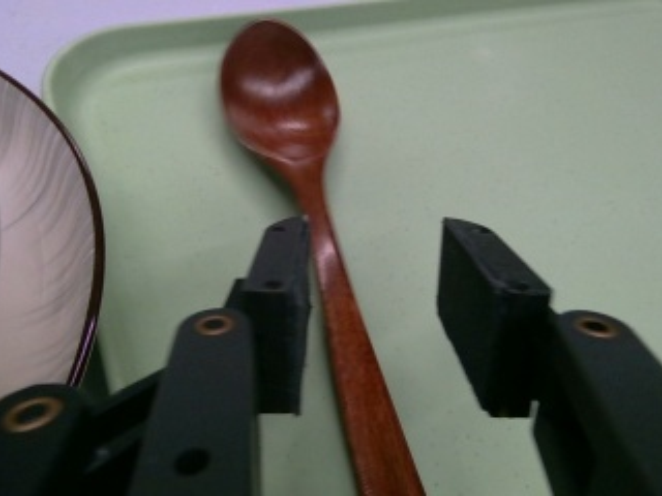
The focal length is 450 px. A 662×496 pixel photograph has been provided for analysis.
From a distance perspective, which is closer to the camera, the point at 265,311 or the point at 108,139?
the point at 265,311

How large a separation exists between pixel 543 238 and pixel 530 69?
0.11m

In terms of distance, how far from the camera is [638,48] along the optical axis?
9.80 inches

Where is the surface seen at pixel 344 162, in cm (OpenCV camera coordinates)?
(0.5, -3.2, 16.6)

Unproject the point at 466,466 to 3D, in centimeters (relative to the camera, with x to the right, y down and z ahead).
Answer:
(3.5, 5.6, 11.5)

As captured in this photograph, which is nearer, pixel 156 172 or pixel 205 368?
pixel 205 368

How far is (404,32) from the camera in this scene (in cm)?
21.9

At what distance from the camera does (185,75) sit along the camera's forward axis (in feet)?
0.58

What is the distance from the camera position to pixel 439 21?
227mm

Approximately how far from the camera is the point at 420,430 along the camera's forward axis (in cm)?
11.8

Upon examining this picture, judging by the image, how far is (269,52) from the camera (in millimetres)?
164

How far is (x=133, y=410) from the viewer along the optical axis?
2.55 inches

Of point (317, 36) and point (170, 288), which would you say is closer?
point (170, 288)

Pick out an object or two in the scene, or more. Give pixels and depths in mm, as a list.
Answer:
- spoon (307, 187): 144 mm
- tray (617, 156): 193 mm

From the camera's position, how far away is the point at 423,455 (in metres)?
0.11

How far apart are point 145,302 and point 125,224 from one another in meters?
0.03

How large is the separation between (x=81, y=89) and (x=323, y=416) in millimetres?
141

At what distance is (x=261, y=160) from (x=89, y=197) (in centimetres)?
6.5
